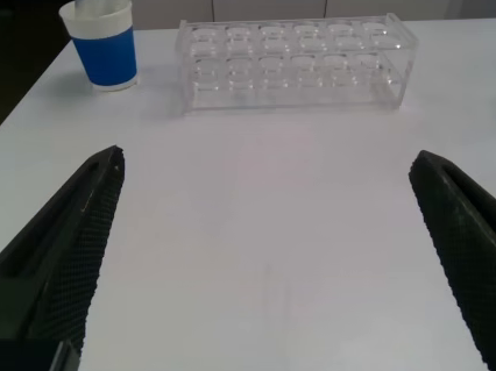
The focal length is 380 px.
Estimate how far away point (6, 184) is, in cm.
33.7
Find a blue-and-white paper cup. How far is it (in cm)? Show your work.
Position in the image: (100, 34)
Endpoints: (75, 47), (133, 42)
Size in pixels = sqrt((133 - 75)**2 + (47 - 42)**2) = 58 px
True size ~ 6.4 cm
Distance from the camera = focal length * true size / size in pixels = 380 * 6.4 / 58 = 41.9 cm
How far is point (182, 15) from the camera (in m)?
1.306
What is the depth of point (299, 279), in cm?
25.5
